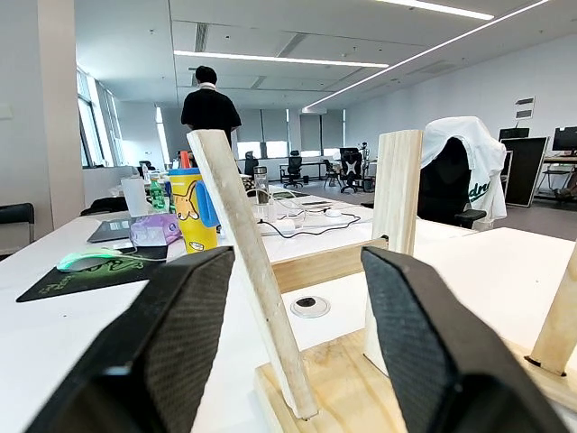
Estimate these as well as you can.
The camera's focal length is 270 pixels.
<question>How far does point 109,408 lie from the point of view of this shot, in centimeters?</question>
<answer>4.8</answer>
<question>Tell me the distance between the camera and point 275,228. Give it in centimeters.</question>
<answer>79.0</answer>
<question>camera to point 43,306 distance pls
Give it in centimeters.</question>
<answer>45.9</answer>
<question>Give the depth of point 279,267 relative to the camera. Give it in centimeters.</question>
<answer>19.7</answer>
<question>depth of point 274,274
Give it in centimeters.</question>
<answer>19.6</answer>
<question>I need to know which is nearer the camera, point 400,391 or point 493,179.</question>
<answer>point 400,391</answer>
